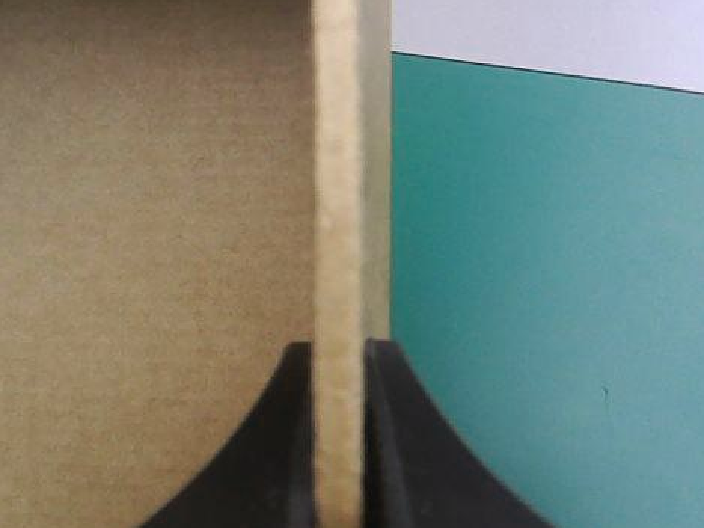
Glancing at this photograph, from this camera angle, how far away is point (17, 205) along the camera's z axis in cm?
17.3

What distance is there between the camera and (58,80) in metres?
0.170

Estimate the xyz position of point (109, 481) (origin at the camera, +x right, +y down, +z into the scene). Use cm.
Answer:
(-5.7, 5.1, 17.9)

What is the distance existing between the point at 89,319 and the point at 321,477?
106mm

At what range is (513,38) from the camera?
0.569m

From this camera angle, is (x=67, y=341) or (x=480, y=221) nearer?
(x=67, y=341)

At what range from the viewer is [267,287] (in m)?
0.174

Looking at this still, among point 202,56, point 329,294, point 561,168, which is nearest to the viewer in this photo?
point 329,294

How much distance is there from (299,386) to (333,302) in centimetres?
2.4

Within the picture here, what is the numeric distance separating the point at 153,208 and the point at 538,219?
366 millimetres

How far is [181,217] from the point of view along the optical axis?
17.3cm

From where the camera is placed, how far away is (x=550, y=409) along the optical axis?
44.2cm

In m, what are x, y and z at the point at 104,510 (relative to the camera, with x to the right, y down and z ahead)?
(-0.058, 0.057, 0.180)

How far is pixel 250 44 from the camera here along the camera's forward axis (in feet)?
0.552

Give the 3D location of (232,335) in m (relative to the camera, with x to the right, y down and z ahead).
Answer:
(-0.028, 0.017, 0.176)

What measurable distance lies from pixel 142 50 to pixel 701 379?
1.208 feet

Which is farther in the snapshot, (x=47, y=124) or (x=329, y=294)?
(x=47, y=124)

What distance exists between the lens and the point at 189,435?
17.9 centimetres

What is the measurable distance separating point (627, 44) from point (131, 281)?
1.533 feet

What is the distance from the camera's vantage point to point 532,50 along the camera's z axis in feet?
1.833

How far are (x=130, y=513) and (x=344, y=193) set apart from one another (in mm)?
131

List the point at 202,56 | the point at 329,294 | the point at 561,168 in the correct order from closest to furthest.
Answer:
1. the point at 329,294
2. the point at 202,56
3. the point at 561,168

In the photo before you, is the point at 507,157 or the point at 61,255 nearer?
the point at 61,255
